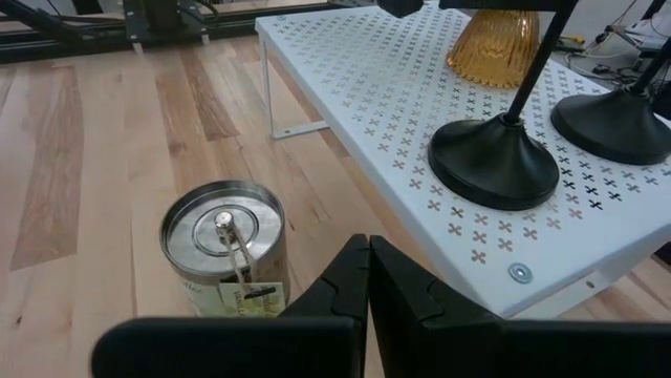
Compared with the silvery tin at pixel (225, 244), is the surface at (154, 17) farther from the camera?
yes
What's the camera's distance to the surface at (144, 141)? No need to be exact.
around 0.40 m
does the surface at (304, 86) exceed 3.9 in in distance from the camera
yes
